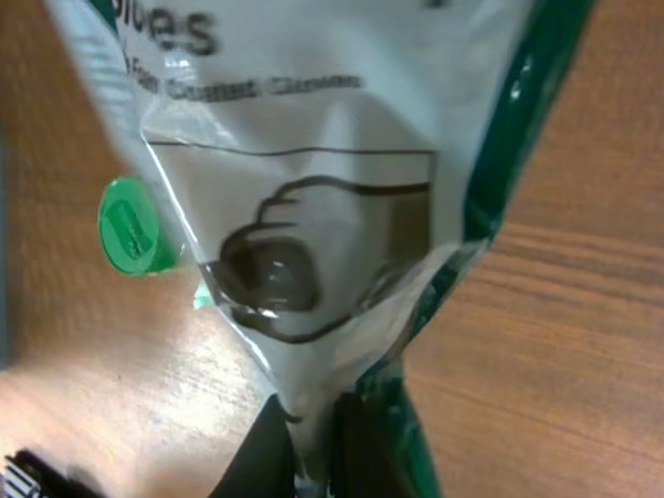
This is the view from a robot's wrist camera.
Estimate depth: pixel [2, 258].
about 585 mm

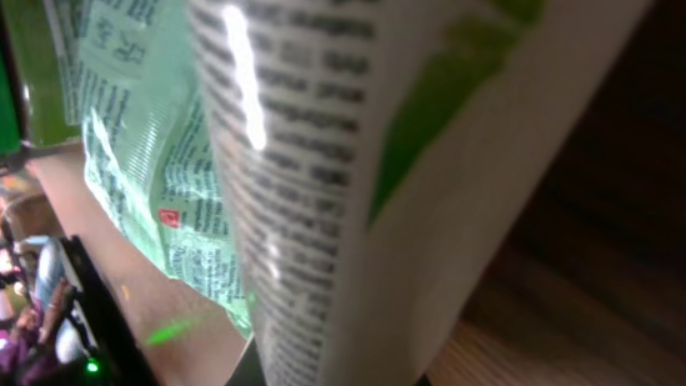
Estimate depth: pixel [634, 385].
about 71 mm

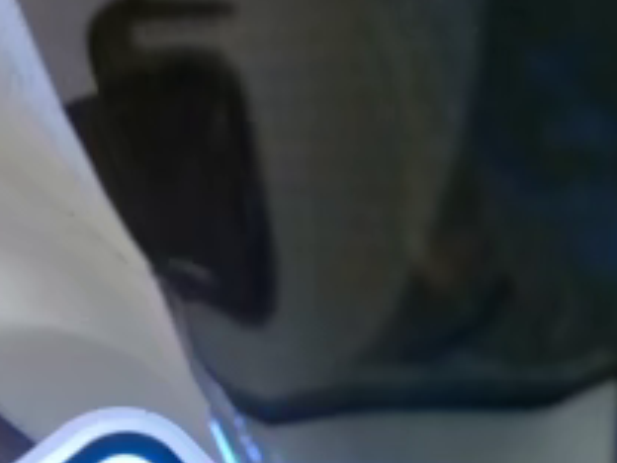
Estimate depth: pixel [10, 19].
about 269 mm

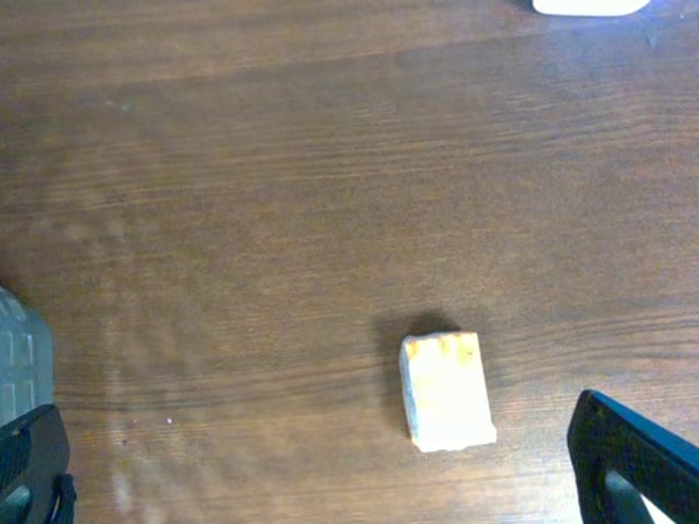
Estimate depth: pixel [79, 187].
about 373 mm

